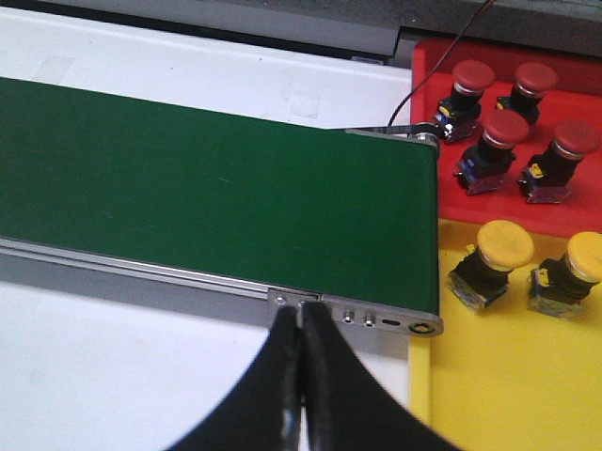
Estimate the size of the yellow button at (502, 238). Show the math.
Physical size ≈ 3.6 cm
Opposite edges: (495, 220), (515, 267)
Size in pixels = √((515 − 495)² + (267 − 220)²) = 51 px
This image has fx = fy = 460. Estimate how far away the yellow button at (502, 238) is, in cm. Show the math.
Distance from the camera = focal length × physical size / size in pixels = 460 × 3.6 / 51 = 32.5 cm
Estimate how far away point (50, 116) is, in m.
0.375
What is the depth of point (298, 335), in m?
0.095
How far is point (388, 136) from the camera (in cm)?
38.1
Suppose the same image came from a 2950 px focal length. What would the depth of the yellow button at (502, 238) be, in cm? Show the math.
Distance from the camera = focal length × physical size / size in pixels = 2950 × 3.6 / 51 = 208.2 cm
